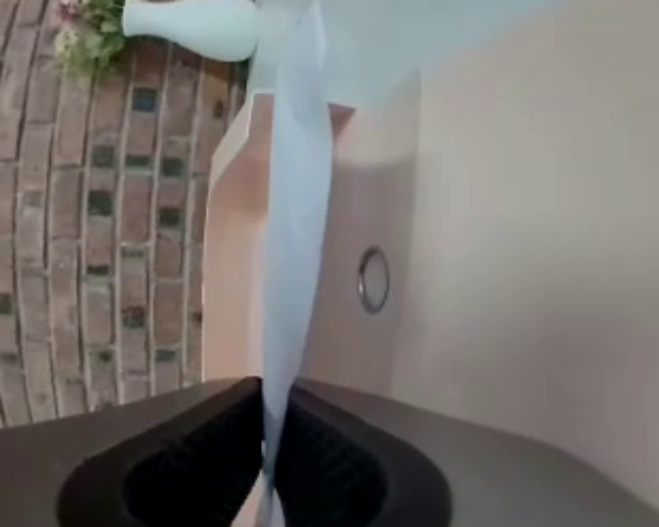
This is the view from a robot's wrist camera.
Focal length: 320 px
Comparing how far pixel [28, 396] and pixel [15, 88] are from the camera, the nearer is pixel [15, 88].
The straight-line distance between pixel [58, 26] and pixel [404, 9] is 63.0 cm.
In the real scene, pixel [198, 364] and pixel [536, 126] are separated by 62.8 cm, point to point.
